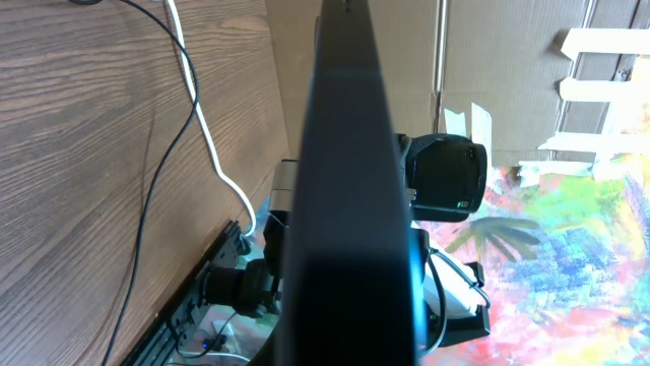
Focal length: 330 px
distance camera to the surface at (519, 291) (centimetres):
114
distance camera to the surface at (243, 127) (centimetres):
74
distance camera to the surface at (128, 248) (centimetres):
44
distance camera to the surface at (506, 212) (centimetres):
100
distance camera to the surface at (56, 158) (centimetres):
35
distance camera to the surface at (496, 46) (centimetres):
79
